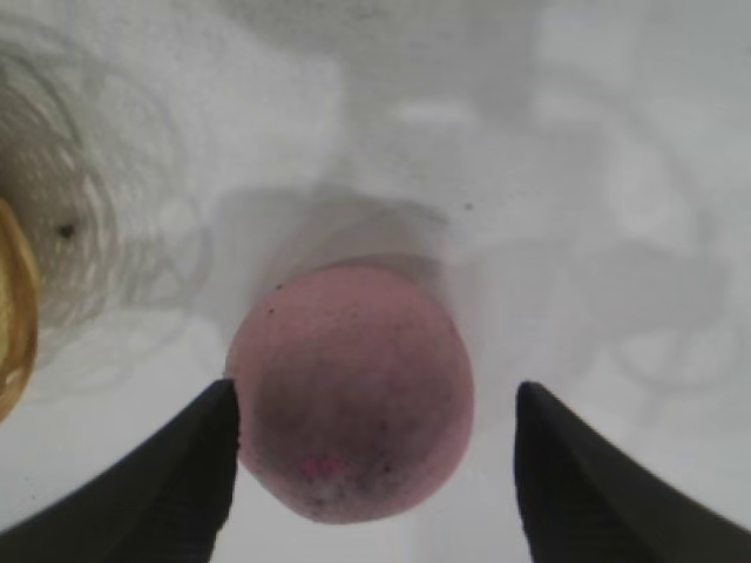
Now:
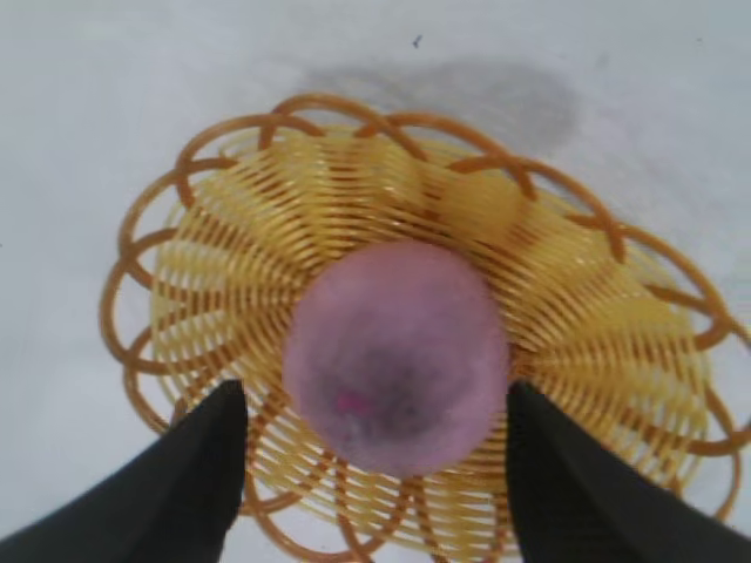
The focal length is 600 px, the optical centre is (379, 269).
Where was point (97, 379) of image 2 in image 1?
out of view
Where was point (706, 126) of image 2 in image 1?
out of view
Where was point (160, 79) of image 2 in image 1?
out of view
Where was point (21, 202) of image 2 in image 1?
out of view
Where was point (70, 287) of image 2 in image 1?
out of view
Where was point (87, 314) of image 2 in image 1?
out of view
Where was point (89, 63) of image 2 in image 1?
out of view
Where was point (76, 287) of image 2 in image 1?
out of view
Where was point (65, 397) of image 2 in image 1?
out of view
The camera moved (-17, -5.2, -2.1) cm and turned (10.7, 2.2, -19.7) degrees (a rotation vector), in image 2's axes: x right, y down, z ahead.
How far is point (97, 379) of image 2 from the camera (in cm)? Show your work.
Same point in image 1: out of view, so can't triangulate
Depth by eye ≈ 23.3 cm
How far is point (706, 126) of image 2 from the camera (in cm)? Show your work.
Same point in image 1: out of view, so can't triangulate
Depth by eye ≈ 19.6 cm
